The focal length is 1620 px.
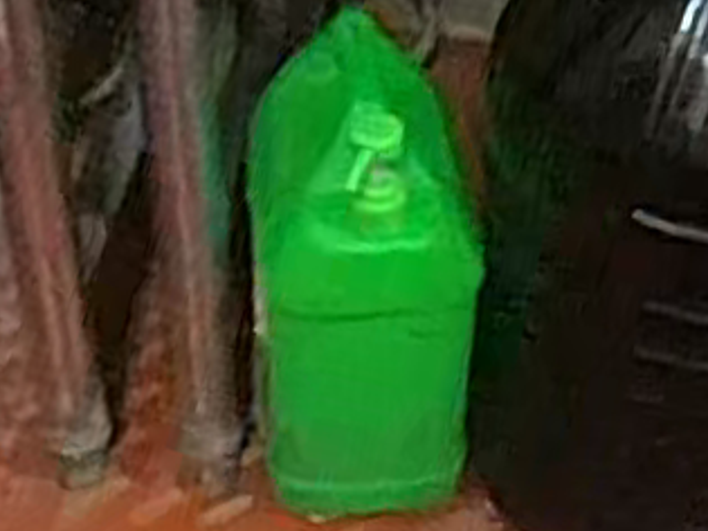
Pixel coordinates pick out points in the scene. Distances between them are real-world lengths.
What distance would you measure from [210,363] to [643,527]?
11.78 inches

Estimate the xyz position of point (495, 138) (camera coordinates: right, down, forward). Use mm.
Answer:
(74, -67, 848)

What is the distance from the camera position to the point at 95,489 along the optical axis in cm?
106.8

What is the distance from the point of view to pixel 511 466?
1030mm

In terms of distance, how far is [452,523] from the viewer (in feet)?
3.45

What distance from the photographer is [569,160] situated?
840mm

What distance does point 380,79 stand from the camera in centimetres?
85.6

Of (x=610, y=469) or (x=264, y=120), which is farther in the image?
(x=610, y=469)

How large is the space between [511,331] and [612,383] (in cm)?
7.8

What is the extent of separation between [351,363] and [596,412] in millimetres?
154

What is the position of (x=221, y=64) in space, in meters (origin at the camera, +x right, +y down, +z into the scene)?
(-0.073, -0.111, 0.891)

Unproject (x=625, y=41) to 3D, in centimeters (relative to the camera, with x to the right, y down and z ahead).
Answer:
(13.4, -11.0, 79.1)

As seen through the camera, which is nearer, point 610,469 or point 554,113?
point 554,113

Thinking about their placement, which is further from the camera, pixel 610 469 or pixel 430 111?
pixel 610 469

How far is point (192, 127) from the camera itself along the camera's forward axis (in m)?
0.88

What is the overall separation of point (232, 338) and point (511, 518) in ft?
0.71

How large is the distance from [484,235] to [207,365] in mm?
238

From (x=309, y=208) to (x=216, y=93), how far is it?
0.08 metres

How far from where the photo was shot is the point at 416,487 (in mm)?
1038

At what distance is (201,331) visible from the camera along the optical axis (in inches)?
39.65

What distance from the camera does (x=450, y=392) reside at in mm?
979
